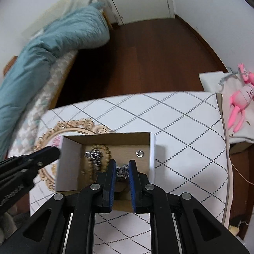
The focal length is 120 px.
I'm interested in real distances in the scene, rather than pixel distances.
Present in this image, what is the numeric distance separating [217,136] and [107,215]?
287 mm

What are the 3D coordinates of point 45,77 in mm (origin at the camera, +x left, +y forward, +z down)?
(382, 440, -241)

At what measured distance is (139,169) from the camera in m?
0.22

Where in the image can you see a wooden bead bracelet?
[107, 151]

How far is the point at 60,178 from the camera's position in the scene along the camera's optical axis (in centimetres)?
19.7

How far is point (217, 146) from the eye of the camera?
0.632ft

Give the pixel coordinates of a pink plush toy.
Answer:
(245, 94)

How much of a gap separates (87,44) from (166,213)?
3.054 ft

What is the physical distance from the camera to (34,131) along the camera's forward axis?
0.38m

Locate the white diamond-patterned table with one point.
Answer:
(181,121)

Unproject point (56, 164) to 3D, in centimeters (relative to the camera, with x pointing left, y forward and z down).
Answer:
(20.0, 28.5, 10.4)

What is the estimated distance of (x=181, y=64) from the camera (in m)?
0.82

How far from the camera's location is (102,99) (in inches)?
12.38

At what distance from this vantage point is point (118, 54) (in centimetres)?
107.0

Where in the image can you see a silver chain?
(94, 155)

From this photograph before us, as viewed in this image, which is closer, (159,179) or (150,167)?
(150,167)

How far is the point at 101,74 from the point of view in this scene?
1019mm

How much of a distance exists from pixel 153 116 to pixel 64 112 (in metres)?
0.27

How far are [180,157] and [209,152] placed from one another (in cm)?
6.4

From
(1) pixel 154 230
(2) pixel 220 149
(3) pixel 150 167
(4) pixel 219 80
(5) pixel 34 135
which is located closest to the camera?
(1) pixel 154 230

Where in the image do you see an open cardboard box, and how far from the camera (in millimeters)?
[107,139], 224 millimeters

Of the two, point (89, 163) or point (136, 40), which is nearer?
point (89, 163)
